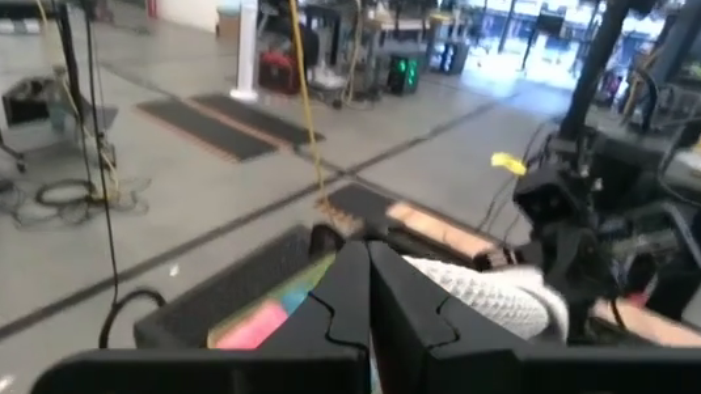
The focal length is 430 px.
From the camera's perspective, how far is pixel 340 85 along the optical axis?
4.59m

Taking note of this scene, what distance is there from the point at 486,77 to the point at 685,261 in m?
5.96

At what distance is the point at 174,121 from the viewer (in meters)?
3.41

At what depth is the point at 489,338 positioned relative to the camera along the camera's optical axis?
0.202 feet

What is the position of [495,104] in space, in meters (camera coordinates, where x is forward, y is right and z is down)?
(5.229, 1.761, -1.134)

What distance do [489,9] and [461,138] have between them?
7.300 feet

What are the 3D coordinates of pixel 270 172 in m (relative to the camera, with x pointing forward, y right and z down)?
(2.888, -0.552, -0.172)

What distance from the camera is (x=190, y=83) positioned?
4338 mm

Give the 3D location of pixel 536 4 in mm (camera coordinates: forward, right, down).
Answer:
(5168, 2239, -2328)

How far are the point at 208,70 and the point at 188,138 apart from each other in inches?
80.05

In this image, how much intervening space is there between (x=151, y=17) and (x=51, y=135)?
450.5 cm

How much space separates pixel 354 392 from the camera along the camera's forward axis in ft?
0.12

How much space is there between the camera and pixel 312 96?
453.0cm

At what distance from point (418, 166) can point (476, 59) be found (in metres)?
2.90

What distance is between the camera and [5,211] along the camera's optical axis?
2012 mm

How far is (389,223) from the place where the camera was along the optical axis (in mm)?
879

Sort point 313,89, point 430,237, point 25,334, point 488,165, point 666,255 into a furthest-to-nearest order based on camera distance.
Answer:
point 313,89 > point 488,165 > point 25,334 > point 430,237 > point 666,255

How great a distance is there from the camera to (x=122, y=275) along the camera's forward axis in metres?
1.80

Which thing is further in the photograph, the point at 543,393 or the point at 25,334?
the point at 25,334

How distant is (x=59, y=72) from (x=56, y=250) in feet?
4.91

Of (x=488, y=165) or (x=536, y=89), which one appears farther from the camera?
(x=536, y=89)

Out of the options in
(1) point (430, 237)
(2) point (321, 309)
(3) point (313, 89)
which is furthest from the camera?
(3) point (313, 89)

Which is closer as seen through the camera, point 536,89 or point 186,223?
point 186,223
